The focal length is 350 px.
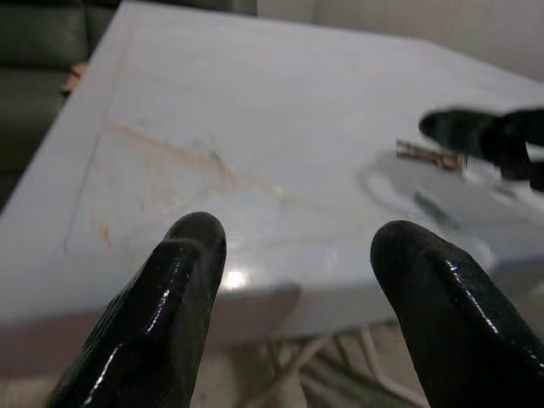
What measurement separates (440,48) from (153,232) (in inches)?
33.28

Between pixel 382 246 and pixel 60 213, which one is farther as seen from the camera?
pixel 60 213

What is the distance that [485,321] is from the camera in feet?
0.196

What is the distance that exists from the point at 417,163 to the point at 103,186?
0.235 meters

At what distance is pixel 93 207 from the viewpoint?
19.1 cm

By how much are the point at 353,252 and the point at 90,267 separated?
5.15 inches

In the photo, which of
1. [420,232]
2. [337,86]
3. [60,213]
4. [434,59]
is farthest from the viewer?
[434,59]

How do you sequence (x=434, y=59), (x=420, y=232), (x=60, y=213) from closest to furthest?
(x=420, y=232)
(x=60, y=213)
(x=434, y=59)

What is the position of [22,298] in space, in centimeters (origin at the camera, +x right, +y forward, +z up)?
(-10.2, 14.0, -3.8)

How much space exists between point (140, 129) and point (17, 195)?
0.343ft

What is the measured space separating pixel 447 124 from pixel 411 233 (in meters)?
0.176

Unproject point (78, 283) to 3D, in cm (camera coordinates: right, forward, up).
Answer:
(-8.5, 15.0, -3.4)

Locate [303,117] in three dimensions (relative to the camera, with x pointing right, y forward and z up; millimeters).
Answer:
(28, 334, 84)

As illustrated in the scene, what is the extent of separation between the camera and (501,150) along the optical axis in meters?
0.217

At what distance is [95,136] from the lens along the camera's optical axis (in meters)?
0.256

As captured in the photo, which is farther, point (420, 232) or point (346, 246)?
point (346, 246)

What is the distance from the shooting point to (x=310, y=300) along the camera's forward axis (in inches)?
6.64

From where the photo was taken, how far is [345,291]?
17.1 centimetres

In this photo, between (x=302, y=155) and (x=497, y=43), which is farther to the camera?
(x=497, y=43)

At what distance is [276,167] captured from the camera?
0.251m

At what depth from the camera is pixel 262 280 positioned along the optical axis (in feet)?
0.538

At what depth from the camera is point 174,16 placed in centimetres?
68.0

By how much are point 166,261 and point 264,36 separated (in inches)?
25.78
